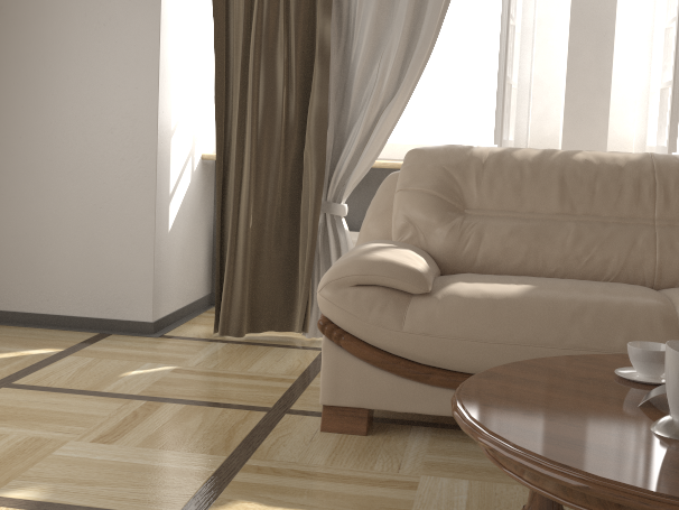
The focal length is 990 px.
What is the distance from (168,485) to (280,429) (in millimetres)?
594

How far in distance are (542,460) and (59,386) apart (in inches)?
88.2

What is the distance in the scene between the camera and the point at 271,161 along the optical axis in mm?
4342

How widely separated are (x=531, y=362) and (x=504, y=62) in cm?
227

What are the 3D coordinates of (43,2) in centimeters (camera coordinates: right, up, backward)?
(-130, 111, -431)

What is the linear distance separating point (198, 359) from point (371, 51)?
1.51 metres

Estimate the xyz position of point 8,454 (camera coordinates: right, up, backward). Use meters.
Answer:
(-0.91, -0.55, -2.72)

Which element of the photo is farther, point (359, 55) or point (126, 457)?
point (359, 55)

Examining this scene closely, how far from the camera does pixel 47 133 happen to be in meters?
4.37

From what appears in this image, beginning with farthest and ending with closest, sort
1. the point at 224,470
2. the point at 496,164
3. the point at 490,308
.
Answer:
1. the point at 496,164
2. the point at 490,308
3. the point at 224,470

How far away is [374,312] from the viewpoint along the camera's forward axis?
9.76ft

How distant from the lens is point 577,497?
165cm

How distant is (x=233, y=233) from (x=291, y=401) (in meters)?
1.16

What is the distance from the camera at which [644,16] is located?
16.0ft

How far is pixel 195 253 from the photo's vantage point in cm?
495

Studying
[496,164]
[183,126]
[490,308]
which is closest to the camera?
[490,308]

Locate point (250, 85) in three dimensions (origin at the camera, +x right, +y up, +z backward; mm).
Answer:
(-386, 733, -4280)

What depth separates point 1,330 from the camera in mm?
4360

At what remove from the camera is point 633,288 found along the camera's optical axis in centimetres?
309

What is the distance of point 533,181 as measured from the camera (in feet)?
11.5

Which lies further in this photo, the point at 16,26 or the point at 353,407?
the point at 16,26

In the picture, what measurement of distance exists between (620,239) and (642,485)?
1946 mm

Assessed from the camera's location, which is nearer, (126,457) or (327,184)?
(126,457)
